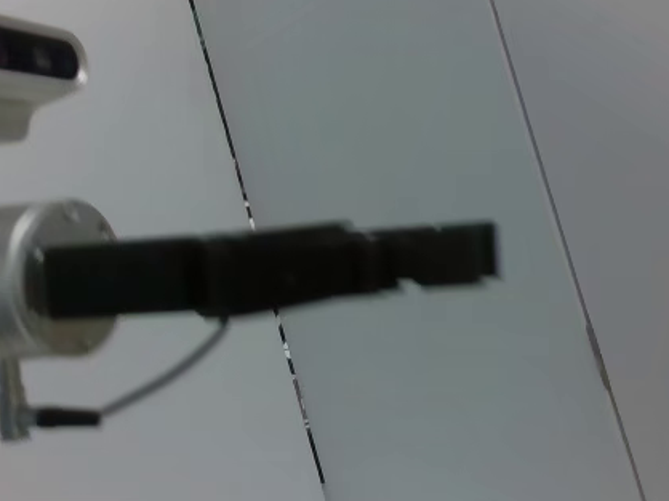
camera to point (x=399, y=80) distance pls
Approximately 31.6 in
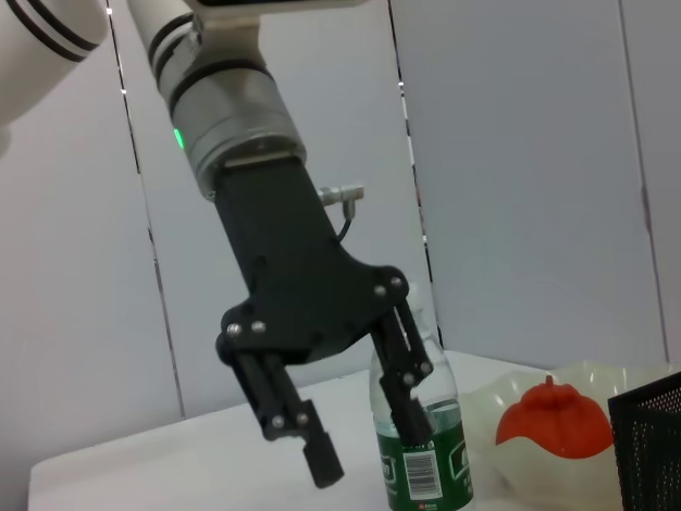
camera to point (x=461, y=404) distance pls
Approximately 22.5 in
